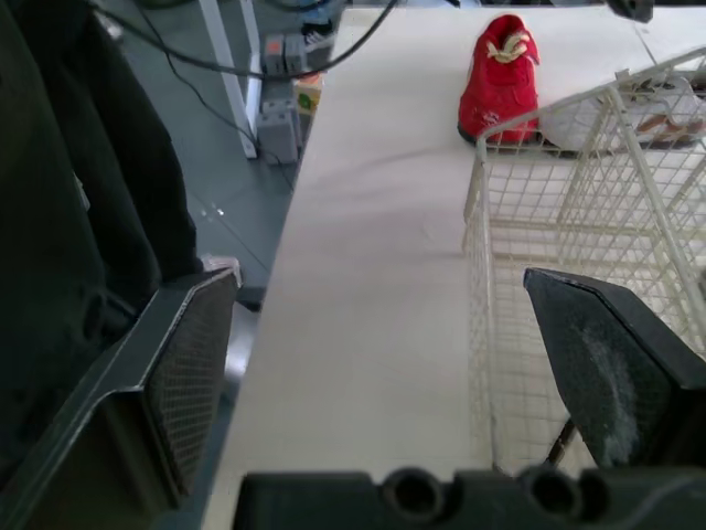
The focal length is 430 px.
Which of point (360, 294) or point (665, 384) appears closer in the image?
point (665, 384)

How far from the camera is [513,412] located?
26.7cm

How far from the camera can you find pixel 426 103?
1.530ft

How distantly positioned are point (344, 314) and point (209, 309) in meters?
0.238

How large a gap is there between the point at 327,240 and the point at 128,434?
306mm

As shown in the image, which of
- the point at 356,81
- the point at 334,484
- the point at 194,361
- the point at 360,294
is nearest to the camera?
the point at 334,484

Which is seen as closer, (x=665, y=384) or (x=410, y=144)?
(x=665, y=384)

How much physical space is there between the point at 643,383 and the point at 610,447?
14mm

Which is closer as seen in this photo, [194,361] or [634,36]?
[194,361]

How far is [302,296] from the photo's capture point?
33.1 cm

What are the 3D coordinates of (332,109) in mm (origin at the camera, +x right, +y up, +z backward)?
(-19, 171, -472)

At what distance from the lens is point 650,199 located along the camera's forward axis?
0.187 metres

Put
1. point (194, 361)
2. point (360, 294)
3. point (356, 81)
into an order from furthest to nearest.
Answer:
1. point (356, 81)
2. point (360, 294)
3. point (194, 361)

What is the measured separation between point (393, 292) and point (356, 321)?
3.7 centimetres

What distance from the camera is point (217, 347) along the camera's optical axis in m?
0.087

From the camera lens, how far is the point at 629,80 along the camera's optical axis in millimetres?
222

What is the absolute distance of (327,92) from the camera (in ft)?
1.614

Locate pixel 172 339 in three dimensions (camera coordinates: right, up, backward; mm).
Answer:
(-28, -12, -67)

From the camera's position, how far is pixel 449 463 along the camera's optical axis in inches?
9.92

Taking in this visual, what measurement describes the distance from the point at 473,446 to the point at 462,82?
39.5 centimetres

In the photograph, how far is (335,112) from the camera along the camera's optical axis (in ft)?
1.537

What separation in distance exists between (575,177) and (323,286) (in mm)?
200

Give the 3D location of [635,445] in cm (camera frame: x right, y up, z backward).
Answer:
(4.5, -2.8, -6.6)
